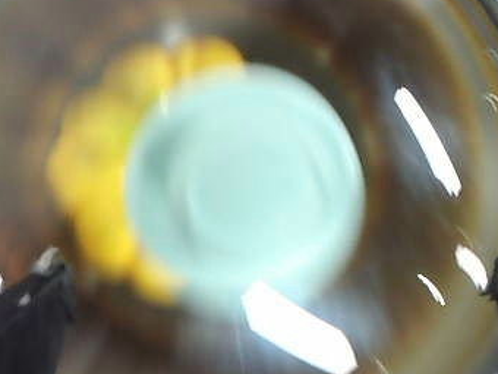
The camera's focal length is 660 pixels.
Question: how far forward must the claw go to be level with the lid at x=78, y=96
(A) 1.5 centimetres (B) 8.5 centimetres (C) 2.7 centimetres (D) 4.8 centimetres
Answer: (D)

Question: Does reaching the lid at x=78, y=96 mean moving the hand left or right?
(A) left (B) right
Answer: (A)

